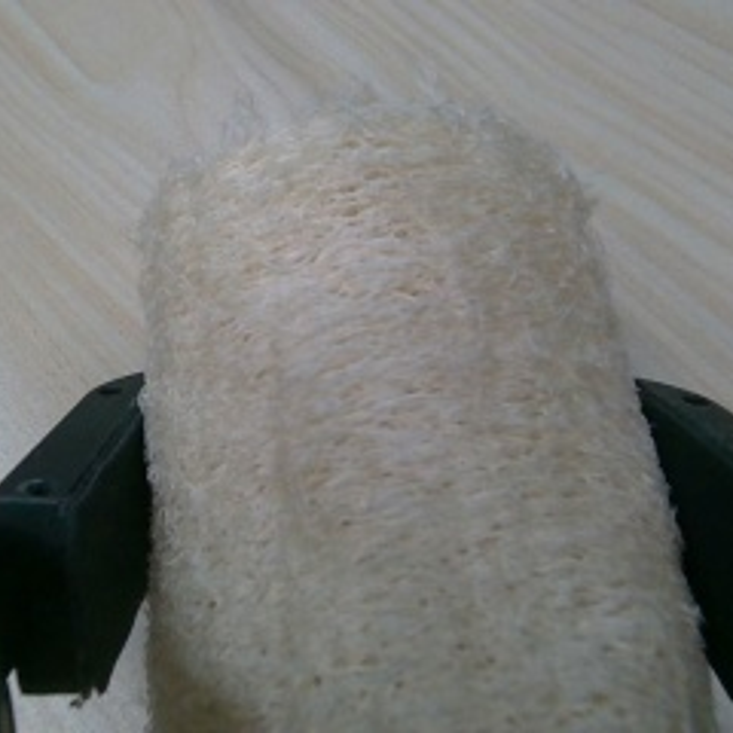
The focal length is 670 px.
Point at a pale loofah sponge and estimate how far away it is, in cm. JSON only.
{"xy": [398, 444], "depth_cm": 6.5}
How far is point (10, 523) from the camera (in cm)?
6.5
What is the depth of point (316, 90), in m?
0.15
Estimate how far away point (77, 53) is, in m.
0.16
